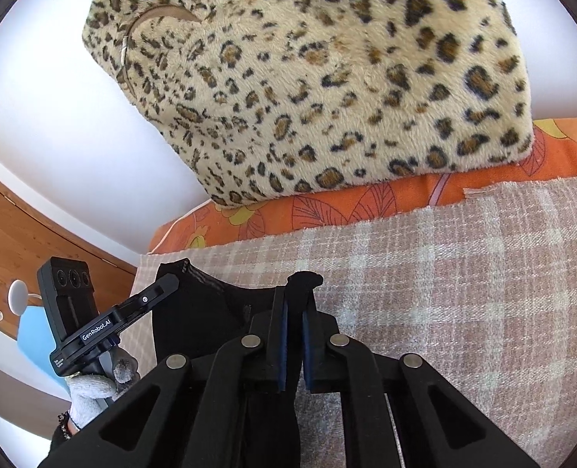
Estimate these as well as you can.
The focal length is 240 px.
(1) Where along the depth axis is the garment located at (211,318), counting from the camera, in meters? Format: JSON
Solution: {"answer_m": 0.19}
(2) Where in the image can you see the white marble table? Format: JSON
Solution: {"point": null}
